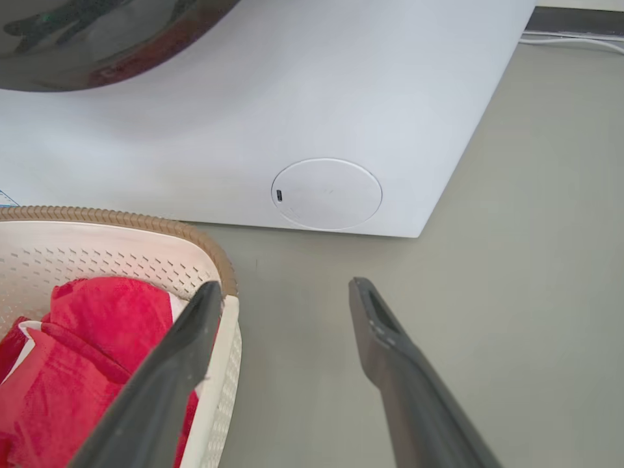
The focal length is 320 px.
Is pixel 60,306 nearer to the point the photo was taken from than pixel 485,86? Reply YES or NO. NO
Distance, pixel 298,436 to the basket at pixel 60,215? In cm, please. Just the number. 27.7
closer one? pixel 298,436 / the basket at pixel 60,215 basket at pixel 60,215
Tell me the distance from the viewpoint to pixel 290,73. In cm, please. Just the number. 20.1
Pixel 23,353 — depth? In cm, please. Just the number. 26.2
Tell me if pixel 388,134 is nearer to the camera than 51 cm. Reply YES or NO. YES
